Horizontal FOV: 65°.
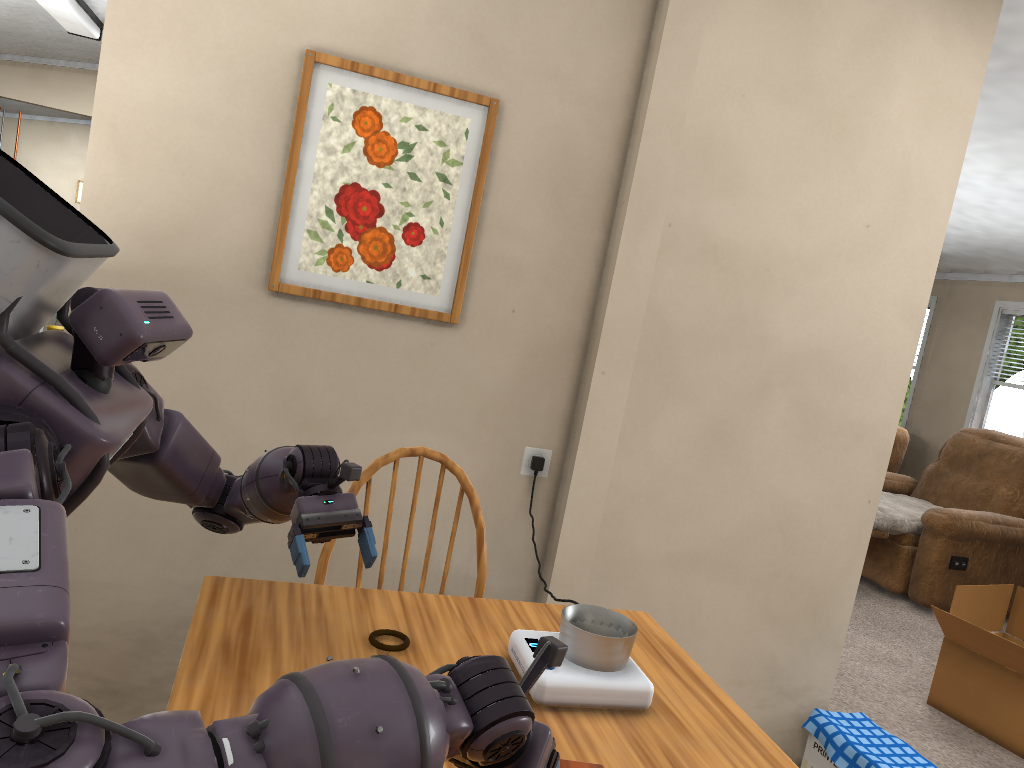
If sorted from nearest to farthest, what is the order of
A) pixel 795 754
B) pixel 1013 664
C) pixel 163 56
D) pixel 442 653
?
pixel 442 653 < pixel 163 56 < pixel 795 754 < pixel 1013 664

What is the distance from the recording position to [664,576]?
94.44 inches

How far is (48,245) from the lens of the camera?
2.809 feet

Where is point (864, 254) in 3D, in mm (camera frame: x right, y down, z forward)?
(1046, -384, 2403)

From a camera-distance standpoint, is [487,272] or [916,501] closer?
[487,272]

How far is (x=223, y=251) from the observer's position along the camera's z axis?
2023 millimetres

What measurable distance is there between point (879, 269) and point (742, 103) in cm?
66.3

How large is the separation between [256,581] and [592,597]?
1135 mm

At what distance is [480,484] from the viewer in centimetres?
229.1

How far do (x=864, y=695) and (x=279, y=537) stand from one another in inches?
101.69

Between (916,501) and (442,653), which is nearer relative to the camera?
(442,653)

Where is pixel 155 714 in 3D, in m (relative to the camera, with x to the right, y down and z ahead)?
(-0.253, 0.234, 0.574)

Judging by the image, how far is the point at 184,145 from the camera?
1.963 metres

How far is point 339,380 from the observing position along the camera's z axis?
2.145m

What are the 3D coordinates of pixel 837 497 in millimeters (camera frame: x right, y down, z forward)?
(1010, 352, 2513)

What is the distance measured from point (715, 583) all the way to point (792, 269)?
961mm

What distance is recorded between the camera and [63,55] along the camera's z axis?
5.540 meters

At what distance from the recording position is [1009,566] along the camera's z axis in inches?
189.99

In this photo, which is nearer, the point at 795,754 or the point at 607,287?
the point at 607,287

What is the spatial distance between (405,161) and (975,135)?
9.712 ft

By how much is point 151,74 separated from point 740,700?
2.414 meters

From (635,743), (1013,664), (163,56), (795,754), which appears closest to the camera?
(635,743)

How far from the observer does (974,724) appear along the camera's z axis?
324.9 centimetres
